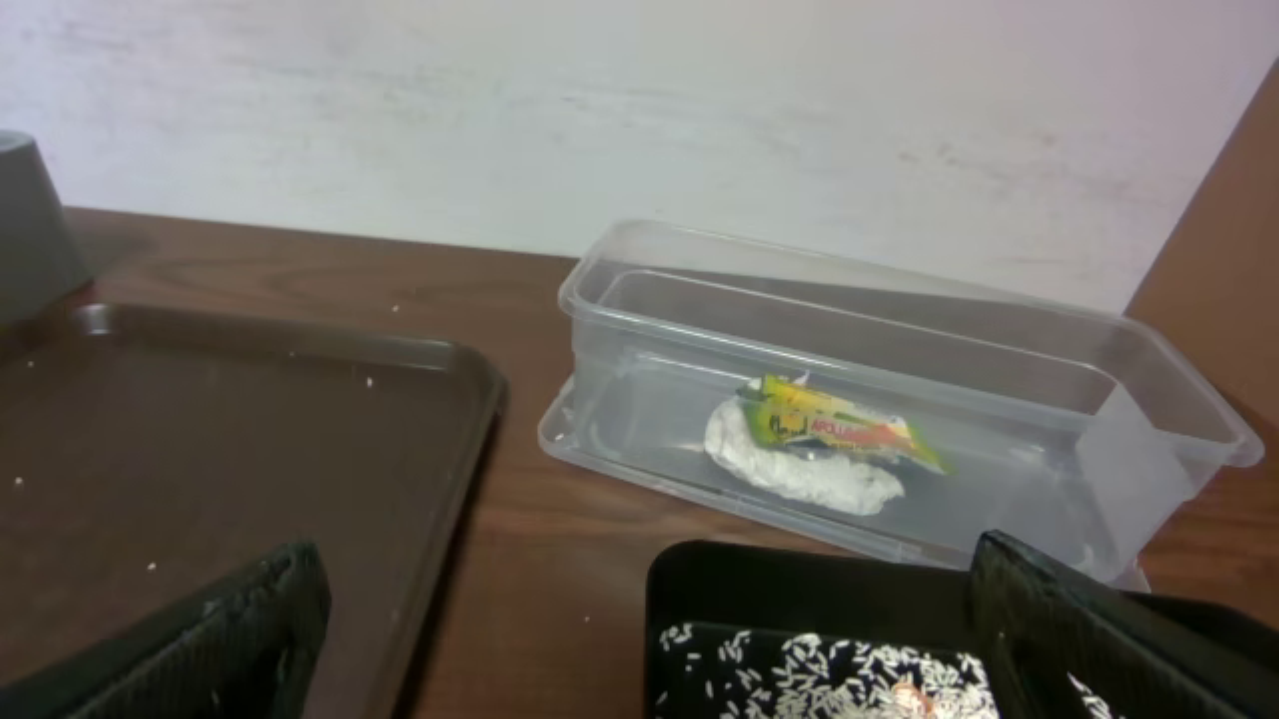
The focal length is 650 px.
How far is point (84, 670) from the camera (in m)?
0.062
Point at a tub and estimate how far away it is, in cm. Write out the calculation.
Position in the image: (640, 350)
Endpoints: (573, 350), (1207, 477)
Apparent size = √((1207 − 573)² + (477 − 350)²) = 647 px
Physical size ≈ 29.6 cm
Depth = focal length × physical size ÷ apparent size = 650 × 29.6 ÷ 647 = 29.7 cm
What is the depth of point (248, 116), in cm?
55.1
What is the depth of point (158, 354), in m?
0.400
